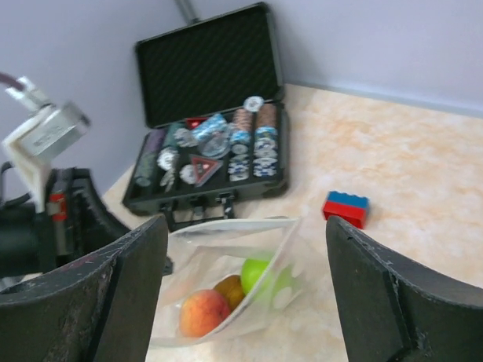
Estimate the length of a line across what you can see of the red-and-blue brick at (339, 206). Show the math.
Real size ≈ 6.7 cm
Edges: (324, 202), (367, 214)
Apparent size = √((367 - 324)² + (214 - 202)²) = 45 px
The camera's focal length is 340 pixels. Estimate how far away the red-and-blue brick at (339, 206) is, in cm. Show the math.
Depth = focal length · real size / apparent size = 340 · 6.7 / 45 = 50.6 cm
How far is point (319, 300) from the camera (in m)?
0.480
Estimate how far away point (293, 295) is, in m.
0.480
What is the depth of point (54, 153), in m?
0.226
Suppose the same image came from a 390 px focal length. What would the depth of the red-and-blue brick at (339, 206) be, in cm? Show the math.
Depth = focal length · real size / apparent size = 390 · 6.7 / 45 = 58.1 cm
